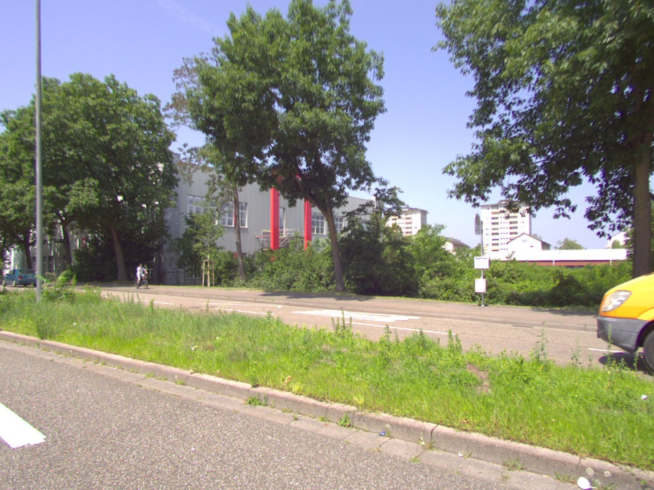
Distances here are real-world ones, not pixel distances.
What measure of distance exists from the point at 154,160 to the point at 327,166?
93.1ft

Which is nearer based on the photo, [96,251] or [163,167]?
[96,251]

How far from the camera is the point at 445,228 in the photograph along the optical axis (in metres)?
29.7

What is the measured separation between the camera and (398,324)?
39.9 feet

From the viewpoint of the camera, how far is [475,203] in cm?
1845

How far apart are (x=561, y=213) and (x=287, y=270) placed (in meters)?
20.6

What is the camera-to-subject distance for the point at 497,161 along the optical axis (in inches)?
577

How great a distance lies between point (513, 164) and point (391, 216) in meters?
9.47

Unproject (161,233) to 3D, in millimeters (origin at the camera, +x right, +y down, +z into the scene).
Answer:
(-14119, -979, 37387)

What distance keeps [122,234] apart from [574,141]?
33702mm

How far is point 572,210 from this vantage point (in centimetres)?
1695

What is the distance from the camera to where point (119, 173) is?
36.6 meters

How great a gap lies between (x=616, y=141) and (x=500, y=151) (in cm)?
357

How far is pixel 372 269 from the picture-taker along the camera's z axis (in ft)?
80.5

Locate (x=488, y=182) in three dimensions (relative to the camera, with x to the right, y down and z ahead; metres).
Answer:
(5.64, -2.13, 15.81)

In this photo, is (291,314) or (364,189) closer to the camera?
(291,314)

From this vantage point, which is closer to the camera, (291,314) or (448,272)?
(291,314)

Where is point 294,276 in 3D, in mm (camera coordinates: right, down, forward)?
(-2404, 2280, 33127)

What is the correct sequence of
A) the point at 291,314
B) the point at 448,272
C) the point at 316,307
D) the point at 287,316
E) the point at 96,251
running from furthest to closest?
the point at 96,251 > the point at 448,272 > the point at 316,307 > the point at 291,314 > the point at 287,316

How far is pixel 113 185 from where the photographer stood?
108ft

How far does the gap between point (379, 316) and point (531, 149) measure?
706 centimetres

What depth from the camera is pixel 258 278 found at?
3617 centimetres

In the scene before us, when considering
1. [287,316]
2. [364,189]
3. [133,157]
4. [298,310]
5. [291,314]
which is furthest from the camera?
[133,157]
